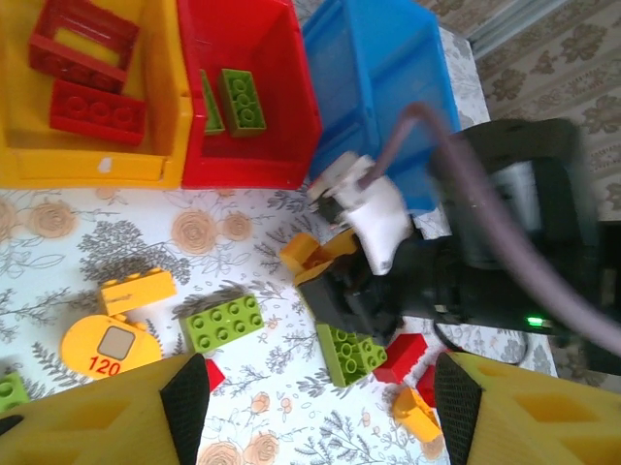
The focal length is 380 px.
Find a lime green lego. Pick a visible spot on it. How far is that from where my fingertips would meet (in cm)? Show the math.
Where the fingertips would meet: at (321, 371), depth ≈ 9.4 cm
Lime green lego: at (231, 320), depth ≈ 31.6 cm
Forward = object depth - fingertip depth = 31.6 - 9.4 = 22.2 cm
Right of the fingertips ≈ -7.1 cm
Down from the fingertips ≈ 3.9 cm
Distance = sqrt(forward^2 + right^2 + down^2) = sqrt(22.2^2 + (-7.1)^2 + 3.9^2) = 23.6 cm
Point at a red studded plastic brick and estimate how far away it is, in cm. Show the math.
Position in the image: (82, 110)
Opposite edges: (92, 137), (103, 92)
Size in pixels = sqrt((103 - 92)^2 + (137 - 92)^2) = 46 px
True size ≈ 3.7 cm
Distance = focal length * true size / size in pixels = 380 * 3.7 / 46 = 30.6 cm
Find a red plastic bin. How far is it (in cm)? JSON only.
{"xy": [253, 36], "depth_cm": 39.5}
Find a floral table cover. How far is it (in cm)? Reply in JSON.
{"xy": [68, 239], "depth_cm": 27.9}
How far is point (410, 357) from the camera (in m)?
0.411
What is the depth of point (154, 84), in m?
0.312
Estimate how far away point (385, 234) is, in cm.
26.0
